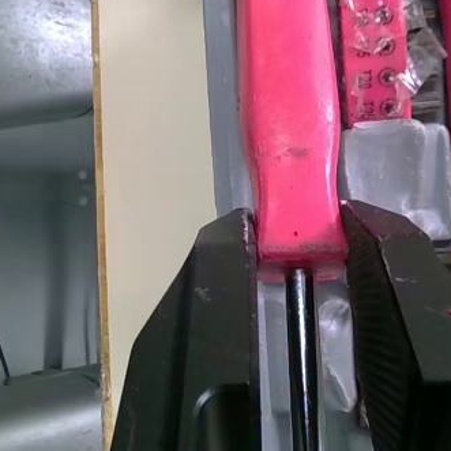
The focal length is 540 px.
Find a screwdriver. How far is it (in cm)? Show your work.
Position in the image: (290, 111)
Opposite edges: (256, 212), (338, 205)
Size in the image = √((338 − 256)² + (212 − 205)²) = 82 px
True size ≈ 1.5 cm
Depth = focal length × true size / size in the image = 540 × 1.5 / 82 = 9.9 cm
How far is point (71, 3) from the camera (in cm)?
30.4
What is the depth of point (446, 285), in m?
0.068
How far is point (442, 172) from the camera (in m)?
0.132
